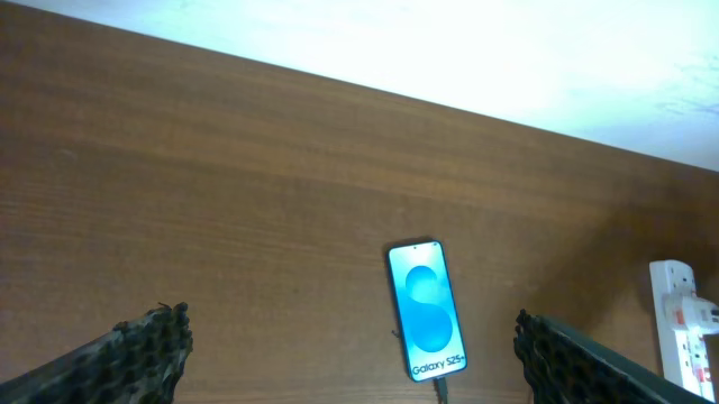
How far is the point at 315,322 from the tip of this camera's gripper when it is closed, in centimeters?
33.8

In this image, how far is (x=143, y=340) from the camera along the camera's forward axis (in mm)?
78

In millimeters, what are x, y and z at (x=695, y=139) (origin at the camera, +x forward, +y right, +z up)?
(585, 544, 102)

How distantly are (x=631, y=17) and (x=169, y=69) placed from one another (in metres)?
0.51

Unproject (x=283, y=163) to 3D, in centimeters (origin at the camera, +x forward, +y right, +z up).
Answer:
(45.1, -9.5, 4.9)

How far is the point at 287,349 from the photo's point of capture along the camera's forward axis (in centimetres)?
39.7

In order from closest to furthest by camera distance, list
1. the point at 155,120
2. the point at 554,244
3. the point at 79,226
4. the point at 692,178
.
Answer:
the point at 79,226, the point at 155,120, the point at 554,244, the point at 692,178

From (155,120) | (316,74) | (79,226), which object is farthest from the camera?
(316,74)

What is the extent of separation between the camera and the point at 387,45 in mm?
431

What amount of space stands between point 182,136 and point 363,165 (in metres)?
0.22

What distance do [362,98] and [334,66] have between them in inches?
2.27

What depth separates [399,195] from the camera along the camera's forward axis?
48.4 cm

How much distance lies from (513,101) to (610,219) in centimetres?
25.7

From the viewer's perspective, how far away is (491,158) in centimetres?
54.3

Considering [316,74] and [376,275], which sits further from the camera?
[316,74]

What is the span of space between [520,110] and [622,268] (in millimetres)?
295

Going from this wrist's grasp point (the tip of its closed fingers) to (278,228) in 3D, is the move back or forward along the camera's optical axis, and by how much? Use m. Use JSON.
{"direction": "forward", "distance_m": 0.333}

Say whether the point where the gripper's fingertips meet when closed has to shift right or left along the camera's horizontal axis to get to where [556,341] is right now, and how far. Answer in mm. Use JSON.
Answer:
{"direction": "right", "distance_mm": 47}

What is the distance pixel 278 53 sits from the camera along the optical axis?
18.05 inches

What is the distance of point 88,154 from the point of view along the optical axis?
0.39m

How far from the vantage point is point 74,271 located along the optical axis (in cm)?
36.0

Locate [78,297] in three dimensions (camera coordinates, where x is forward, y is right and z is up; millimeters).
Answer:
(355, -278, -94)

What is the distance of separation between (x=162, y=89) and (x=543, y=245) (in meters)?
0.55

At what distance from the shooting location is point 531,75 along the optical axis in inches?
18.20

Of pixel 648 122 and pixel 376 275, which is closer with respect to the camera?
pixel 376 275

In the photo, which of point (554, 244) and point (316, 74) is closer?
point (316, 74)

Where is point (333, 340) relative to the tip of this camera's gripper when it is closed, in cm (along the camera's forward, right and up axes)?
(31.8, -3.0, -12.3)
